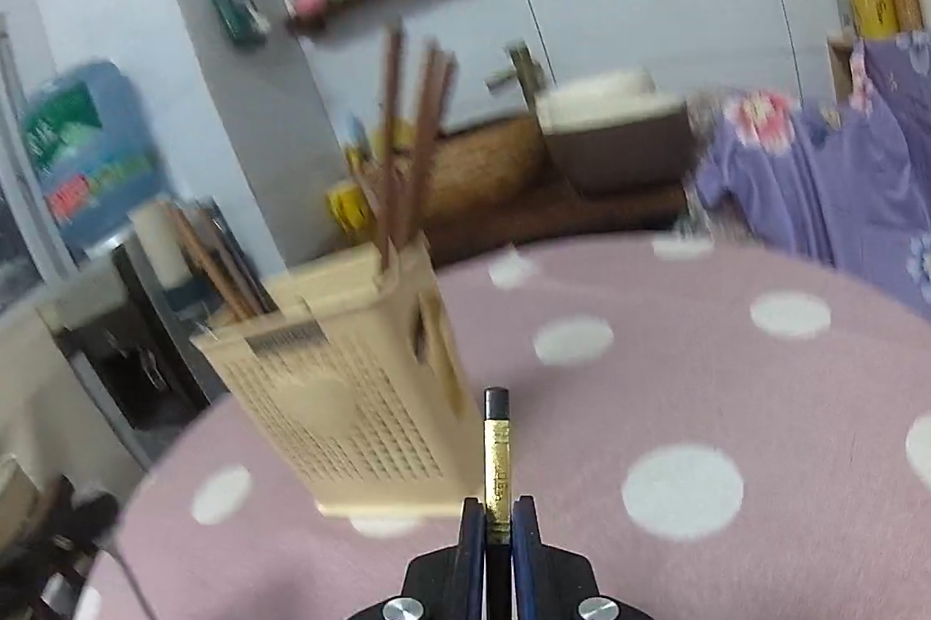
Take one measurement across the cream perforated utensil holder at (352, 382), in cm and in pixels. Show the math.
Real span ≈ 16.9 cm
Edge pixels: (301, 268), (381, 514)
Span in the image = √((381 − 301)² + (514 − 268)²) = 259 px
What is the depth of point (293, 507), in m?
0.363
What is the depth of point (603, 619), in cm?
7.2
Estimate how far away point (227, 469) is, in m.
0.438
